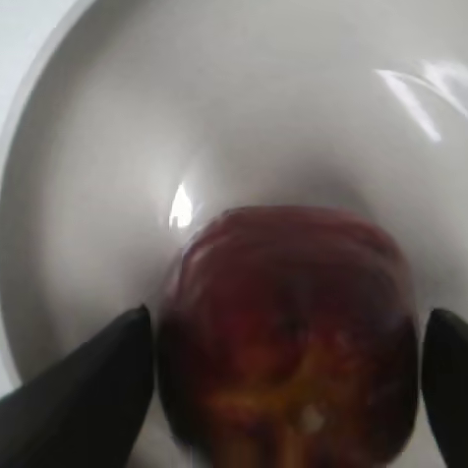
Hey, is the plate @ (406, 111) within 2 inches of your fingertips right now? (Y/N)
N

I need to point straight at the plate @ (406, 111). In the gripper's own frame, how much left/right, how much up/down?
right by 1.5 inches, up by 2.0 inches

